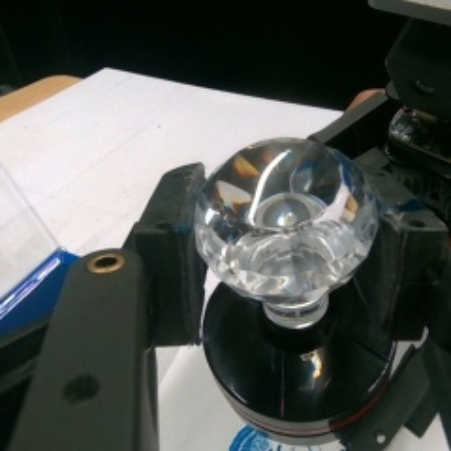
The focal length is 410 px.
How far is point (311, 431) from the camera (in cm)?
9.8
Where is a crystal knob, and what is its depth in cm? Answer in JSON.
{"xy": [284, 205], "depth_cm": 8.7}
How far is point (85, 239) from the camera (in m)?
0.307
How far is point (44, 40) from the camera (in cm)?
115.4
